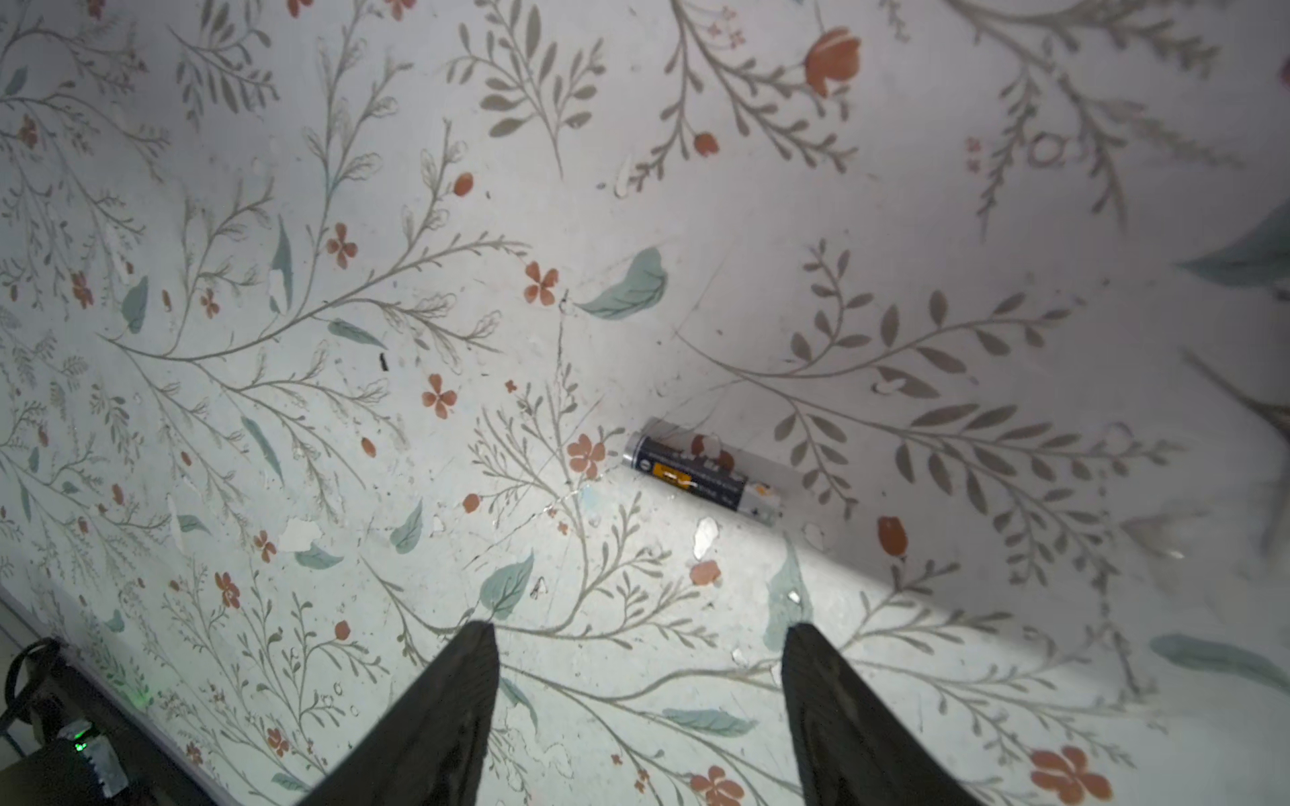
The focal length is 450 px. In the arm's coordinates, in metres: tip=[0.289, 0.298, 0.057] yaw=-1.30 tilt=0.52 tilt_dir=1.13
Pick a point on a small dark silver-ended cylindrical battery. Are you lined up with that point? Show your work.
Small dark silver-ended cylindrical battery: pixel (701, 473)
Spot straight below the gripper: (689, 561)
Gap right in the picture ≈ 0.006 m
Gap up in the picture ≈ 0.028 m
Picture right, in the arm's axes = (cos(yaw), sin(yaw)) = (cos(-1.30), sin(-1.30)) = (0.267, -0.964)
Picture up, in the arm's axes = (-sin(yaw), cos(yaw)) = (0.964, 0.267)
Move = gap right × picture right + gap up × picture up = 0.006 × (0.267, -0.964) + 0.028 × (0.964, 0.267) = (0.029, 0.002) m
New position = tip + move = (0.289, 0.298) + (0.029, 0.002) = (0.318, 0.300) m
Length of the move = √(0.029² + 0.002²) = 0.029 m
Lined up (within 0.02 m)? 0.029 ≥ 0.02, so no
